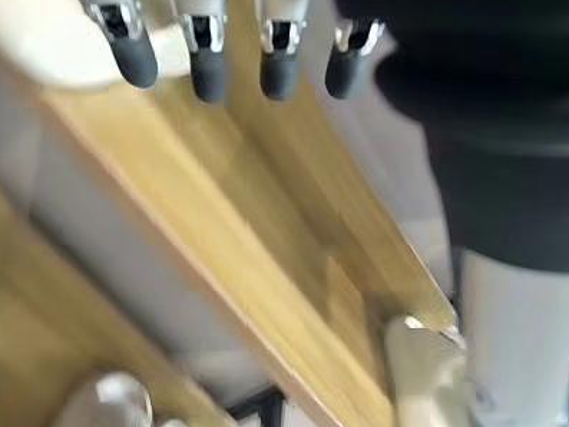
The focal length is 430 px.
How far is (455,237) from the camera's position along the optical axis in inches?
4.74

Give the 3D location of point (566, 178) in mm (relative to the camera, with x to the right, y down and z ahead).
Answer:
(54, -7, 87)

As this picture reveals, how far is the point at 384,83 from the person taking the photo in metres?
0.094

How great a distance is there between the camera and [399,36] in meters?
0.084

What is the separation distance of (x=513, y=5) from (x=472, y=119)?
0.020 metres

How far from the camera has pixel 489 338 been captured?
14.3cm

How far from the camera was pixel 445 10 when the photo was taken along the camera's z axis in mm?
74

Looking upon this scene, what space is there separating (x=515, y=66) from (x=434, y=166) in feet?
0.107

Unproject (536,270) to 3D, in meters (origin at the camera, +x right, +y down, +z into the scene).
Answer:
(0.063, 0.014, 0.111)

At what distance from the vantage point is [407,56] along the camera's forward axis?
0.086 meters

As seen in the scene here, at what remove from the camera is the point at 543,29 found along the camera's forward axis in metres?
0.068

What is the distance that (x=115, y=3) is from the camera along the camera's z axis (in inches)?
4.26

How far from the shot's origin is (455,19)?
7.4 centimetres

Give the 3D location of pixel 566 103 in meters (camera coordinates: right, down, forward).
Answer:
(0.046, -0.018, 0.073)

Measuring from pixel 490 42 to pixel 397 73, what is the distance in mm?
19

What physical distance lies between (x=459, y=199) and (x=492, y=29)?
4.4 centimetres
